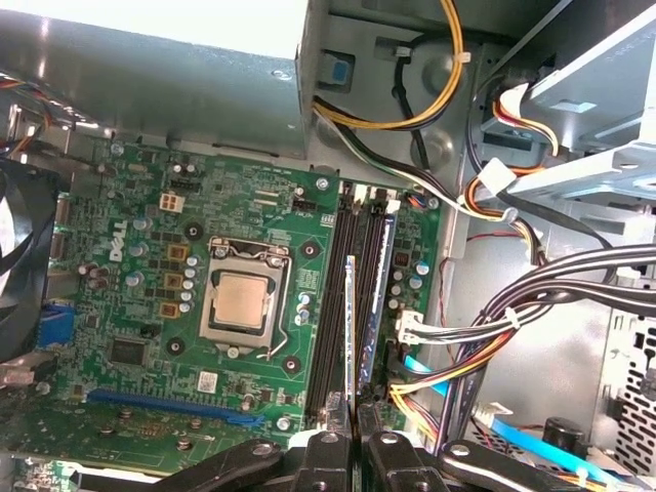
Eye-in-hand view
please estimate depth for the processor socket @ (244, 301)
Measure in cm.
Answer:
Roughly 25.7 cm from the viewpoint.
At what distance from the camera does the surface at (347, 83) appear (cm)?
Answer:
The depth is 27.2 cm.
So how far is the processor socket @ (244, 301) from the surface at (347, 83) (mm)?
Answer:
Straight line: 160 mm.
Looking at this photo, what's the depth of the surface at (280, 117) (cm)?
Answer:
Looks like 18.1 cm.
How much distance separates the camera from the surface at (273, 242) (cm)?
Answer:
I'd say 26.2 cm.
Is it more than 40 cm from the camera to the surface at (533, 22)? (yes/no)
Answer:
no
